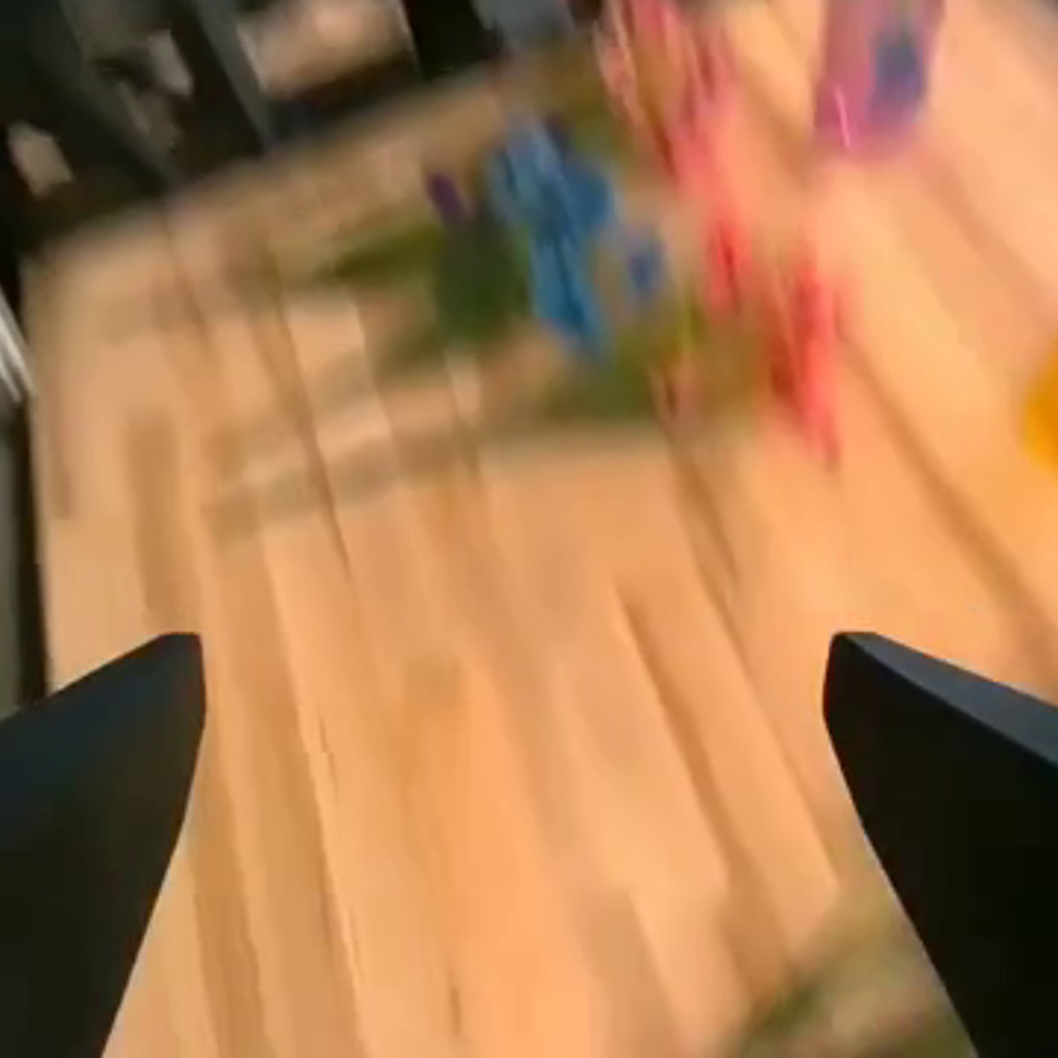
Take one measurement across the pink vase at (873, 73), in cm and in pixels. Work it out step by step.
True size ≈ 5.9 cm
Opposite edges: (821, 66), (926, 80)
Apparent size = √((926 - 821)² + (80 - 66)²) = 106 px
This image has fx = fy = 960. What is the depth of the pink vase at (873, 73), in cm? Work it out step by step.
Depth = focal length × true size / apparent size = 960 × 5.9 / 106 = 53.4 cm
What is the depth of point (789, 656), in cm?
45.5
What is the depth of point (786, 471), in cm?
49.6
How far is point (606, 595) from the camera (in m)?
0.491
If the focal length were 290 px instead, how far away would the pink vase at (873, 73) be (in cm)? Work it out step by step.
Depth = focal length × true size / apparent size = 290 × 5.9 / 106 = 16.1 cm
